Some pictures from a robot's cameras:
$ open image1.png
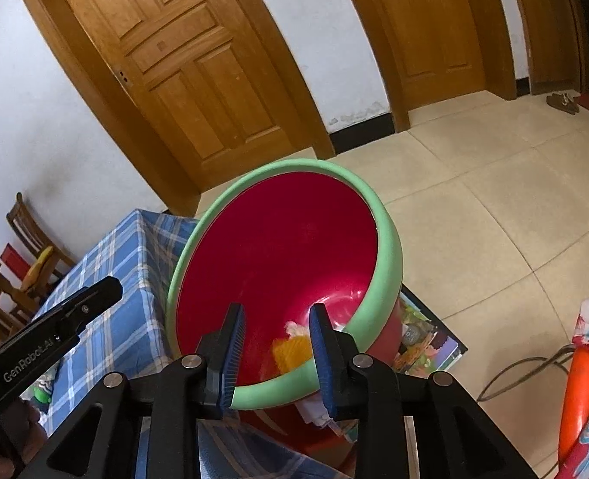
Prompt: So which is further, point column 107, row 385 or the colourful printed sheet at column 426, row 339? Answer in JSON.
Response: {"estimate": "colourful printed sheet at column 426, row 339"}

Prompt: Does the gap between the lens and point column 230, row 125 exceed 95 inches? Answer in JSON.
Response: {"estimate": false}

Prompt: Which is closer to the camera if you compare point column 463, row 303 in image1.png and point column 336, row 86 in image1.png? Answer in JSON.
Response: {"estimate": "point column 463, row 303 in image1.png"}

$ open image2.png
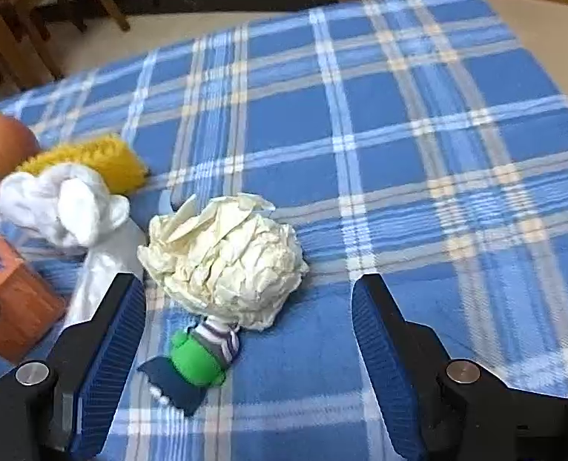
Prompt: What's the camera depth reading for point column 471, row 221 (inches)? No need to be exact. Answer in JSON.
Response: {"estimate_in": 8}

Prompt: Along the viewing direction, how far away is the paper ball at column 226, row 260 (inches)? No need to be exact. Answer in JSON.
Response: {"estimate_in": 7}

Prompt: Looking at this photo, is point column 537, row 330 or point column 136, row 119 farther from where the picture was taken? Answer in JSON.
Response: {"estimate": "point column 136, row 119"}

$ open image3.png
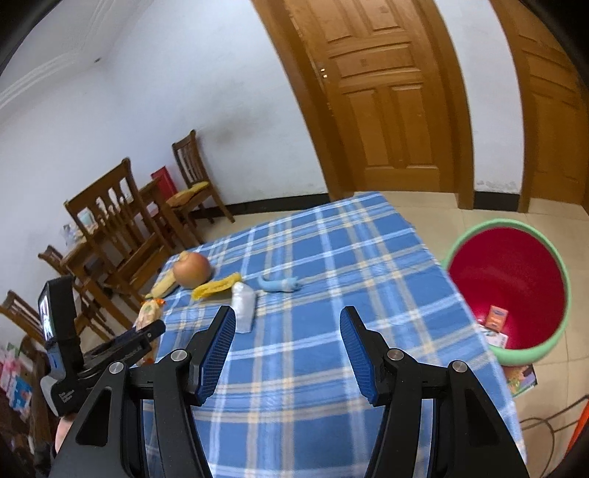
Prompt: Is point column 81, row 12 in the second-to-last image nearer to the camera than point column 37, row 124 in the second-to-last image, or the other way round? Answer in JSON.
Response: {"estimate": "point column 37, row 124 in the second-to-last image"}

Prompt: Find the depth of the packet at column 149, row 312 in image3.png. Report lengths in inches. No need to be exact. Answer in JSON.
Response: {"estimate_in": 9}

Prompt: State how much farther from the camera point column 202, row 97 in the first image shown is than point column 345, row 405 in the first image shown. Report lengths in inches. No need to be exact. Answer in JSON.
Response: {"estimate_in": 46}

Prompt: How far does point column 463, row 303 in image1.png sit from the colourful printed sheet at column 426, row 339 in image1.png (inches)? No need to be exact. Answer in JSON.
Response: {"estimate_in": 14}

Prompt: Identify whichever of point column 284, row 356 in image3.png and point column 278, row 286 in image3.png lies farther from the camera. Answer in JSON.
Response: {"estimate": "point column 278, row 286 in image3.png"}

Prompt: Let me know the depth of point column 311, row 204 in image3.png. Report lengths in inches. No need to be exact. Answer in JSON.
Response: {"estimate_in": 65}

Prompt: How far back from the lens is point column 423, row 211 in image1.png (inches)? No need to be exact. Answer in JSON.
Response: {"estimate_in": 34}

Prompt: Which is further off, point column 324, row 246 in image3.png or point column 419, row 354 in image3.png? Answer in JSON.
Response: {"estimate": "point column 324, row 246 in image3.png"}

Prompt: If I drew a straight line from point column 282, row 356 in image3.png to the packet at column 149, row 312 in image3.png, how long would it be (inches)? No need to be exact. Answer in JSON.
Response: {"estimate_in": 7}

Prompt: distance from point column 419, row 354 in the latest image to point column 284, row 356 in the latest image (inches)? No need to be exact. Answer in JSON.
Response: {"estimate_in": 6}

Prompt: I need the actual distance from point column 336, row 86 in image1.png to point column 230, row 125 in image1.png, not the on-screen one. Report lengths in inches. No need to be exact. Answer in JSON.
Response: {"estimate_in": 25}

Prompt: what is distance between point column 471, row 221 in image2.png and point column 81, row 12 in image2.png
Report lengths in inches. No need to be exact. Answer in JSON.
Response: {"estimate_in": 86}

